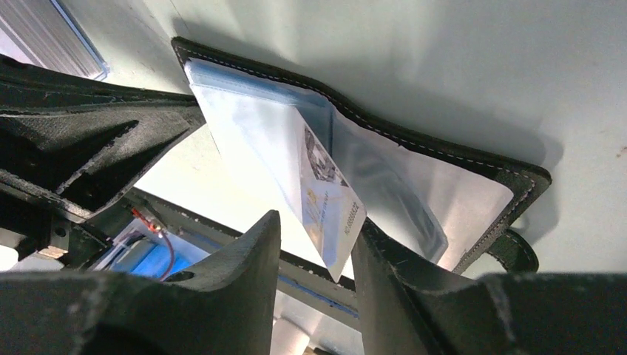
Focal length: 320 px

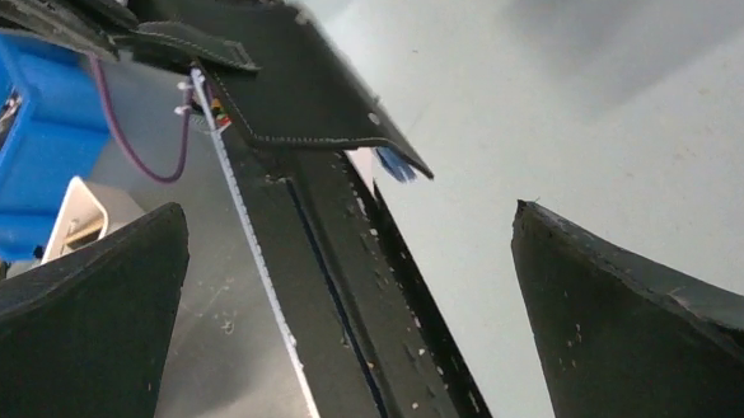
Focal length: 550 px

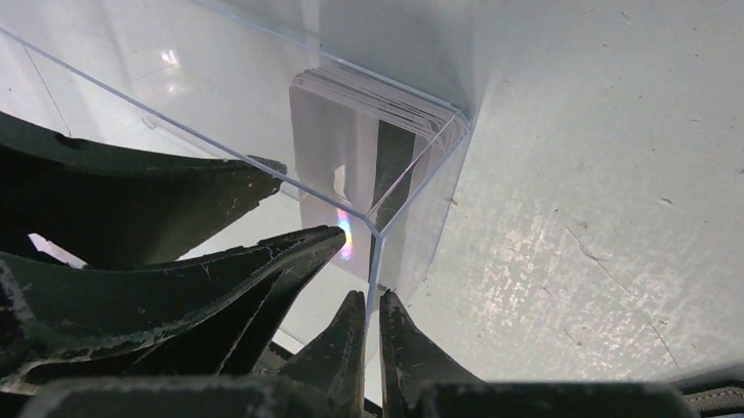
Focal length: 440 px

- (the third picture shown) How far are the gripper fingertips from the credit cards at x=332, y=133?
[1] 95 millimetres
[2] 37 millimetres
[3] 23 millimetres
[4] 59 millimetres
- [4] 59 millimetres
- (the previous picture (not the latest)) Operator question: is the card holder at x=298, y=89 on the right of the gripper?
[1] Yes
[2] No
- [2] No
